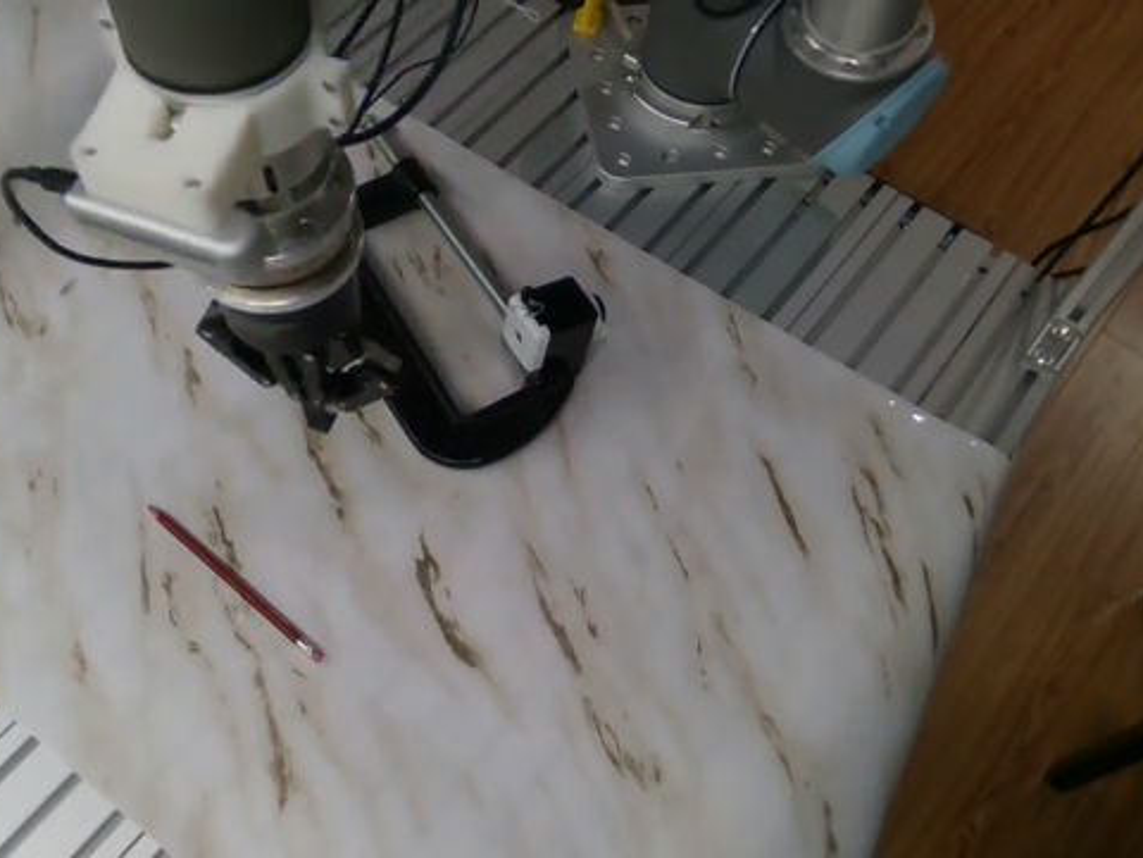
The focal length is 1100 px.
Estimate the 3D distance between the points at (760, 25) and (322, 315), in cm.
53.0
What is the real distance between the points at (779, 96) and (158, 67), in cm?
61.7
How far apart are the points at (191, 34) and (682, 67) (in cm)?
65.5
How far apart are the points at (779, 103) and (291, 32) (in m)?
0.583
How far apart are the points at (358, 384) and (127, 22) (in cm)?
26.1
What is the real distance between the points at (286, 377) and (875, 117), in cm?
51.6
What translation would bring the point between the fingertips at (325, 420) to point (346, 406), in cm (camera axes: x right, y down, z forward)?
2.0, -0.8, -5.4
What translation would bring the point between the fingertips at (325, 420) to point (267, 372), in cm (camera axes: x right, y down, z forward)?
-2.7, -2.8, -4.8
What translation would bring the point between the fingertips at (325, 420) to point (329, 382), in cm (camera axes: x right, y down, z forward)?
1.1, -2.2, -5.8
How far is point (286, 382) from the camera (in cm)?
65.1
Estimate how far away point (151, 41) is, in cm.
40.9
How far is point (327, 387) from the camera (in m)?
0.642
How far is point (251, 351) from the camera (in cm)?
64.6
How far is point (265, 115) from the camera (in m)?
0.442
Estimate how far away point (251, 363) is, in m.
0.647
